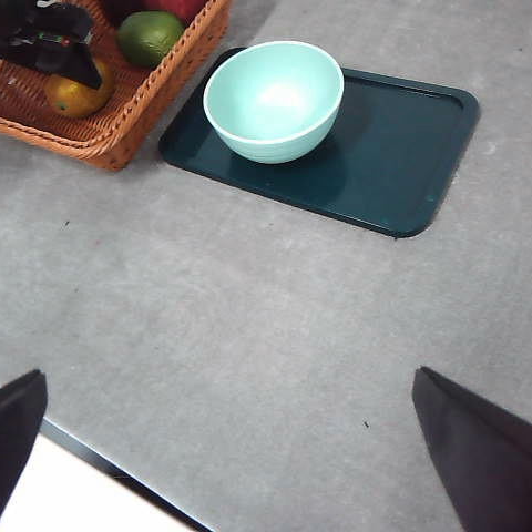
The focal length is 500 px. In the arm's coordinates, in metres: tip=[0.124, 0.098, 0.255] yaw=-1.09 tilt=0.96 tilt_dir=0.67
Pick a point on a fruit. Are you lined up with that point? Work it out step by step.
Fruit: at (77, 98)
Spot straight below the gripper: (324, 506)
Error right in the image ≈ -0.201 m
Error up in the image ≈ 0.359 m
Image right, in the arm's axes = (cos(yaw), sin(yaw)) = (cos(-1.09), sin(-1.09)) = (0.462, -0.887)
Image up, in the arm's axes = (-sin(yaw), cos(yaw)) = (0.887, 0.462)
Move = error right · image right + error up · image up = -0.201 · (0.462, -0.887) + 0.359 · (0.887, 0.462) = (0.226, 0.344) m
New position = tip + move = (0.124, 0.098) + (0.226, 0.344) = (0.350, 0.442) m
Length of the move = √(0.226² + 0.344²) = 0.412 m
Lined up (within 0.02 m)? 0.412 ≥ 0.02, so no
